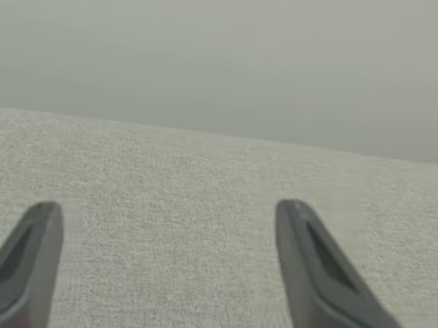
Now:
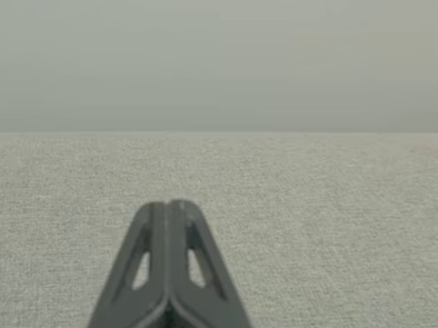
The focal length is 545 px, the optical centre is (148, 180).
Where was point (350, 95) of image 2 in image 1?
[383, 119]
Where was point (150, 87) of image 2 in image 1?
[184, 85]
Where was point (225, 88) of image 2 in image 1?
[258, 96]
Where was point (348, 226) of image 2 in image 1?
[390, 253]
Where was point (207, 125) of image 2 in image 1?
[235, 131]
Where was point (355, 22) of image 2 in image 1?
[399, 47]
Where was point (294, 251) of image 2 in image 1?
hidden
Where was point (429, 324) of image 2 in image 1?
out of view
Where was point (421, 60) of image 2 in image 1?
out of view
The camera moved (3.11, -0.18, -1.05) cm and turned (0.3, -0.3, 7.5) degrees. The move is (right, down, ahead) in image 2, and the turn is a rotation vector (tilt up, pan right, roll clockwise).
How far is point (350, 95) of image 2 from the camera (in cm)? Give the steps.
In image 1: (383, 119)
Lens distortion: small
Corrected for the turn = (383, 119) rotated by (-0.3, 0.3, -7.5) degrees = (376, 91)
Shift in x = 376 − 350 = 26 px
Pixels from centre = 376 − 148 = 228 px
Depth = (focal length × move right − pixels from centre × move ahead) / shift = (545 × 3.11 − 228 × (-1.05)) / 26 = (1694.95 − (-239.4)) / 26 = 1934.35 / 26 = 74.4 cm
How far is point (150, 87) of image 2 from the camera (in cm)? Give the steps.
In image 1: (184, 85)
Lens distortion: small
Corrected for the turn = (184, 85) rotated by (-0.3, 0.3, -7.5) degrees = (174, 84)
Shift in x = 174 − 150 = 24 px
Pixels from centre = 174 − 148 = 26 px
Depth = (focal length × move right − pixels from centre × move ahead) / shift = (545 × 3.11 − 26 × (-1.05)) / 24 = (1694.95 − (-27.3)) / 24 = 1722.25 / 24 = 71.8 cm
